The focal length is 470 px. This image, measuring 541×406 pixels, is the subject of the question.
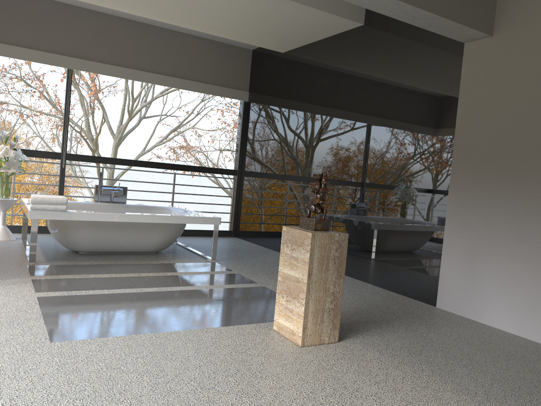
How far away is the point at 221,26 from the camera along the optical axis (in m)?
5.72

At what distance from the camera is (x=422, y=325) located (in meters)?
3.52

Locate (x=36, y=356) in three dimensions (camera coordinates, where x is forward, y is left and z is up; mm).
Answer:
(2356, 1175, -795)

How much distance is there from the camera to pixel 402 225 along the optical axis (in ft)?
14.9

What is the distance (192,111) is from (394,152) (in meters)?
16.1

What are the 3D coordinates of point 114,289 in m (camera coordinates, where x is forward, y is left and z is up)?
(3.75, 1.25, -0.73)

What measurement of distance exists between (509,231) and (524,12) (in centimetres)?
168

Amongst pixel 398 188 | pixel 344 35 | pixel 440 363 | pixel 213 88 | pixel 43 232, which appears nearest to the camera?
pixel 440 363

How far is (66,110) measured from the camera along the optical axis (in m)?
6.14

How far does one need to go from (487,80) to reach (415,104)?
2.49 ft

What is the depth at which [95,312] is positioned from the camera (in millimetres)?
3130

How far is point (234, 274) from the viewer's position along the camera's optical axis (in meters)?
4.72

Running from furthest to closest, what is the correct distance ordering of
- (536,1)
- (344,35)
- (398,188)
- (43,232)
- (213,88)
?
(213,88) → (43,232) → (344,35) → (398,188) → (536,1)

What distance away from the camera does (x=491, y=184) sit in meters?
3.75

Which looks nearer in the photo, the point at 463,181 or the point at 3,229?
the point at 463,181

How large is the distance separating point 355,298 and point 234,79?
4372 millimetres

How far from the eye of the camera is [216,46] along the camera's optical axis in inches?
281

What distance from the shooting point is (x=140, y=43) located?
21.5 feet

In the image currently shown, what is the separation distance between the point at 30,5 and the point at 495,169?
5655 millimetres

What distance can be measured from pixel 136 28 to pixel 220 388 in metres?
5.64

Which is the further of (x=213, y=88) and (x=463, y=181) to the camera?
(x=213, y=88)

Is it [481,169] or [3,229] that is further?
[3,229]

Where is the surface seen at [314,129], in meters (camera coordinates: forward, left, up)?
(5.88, -0.55, 0.86)
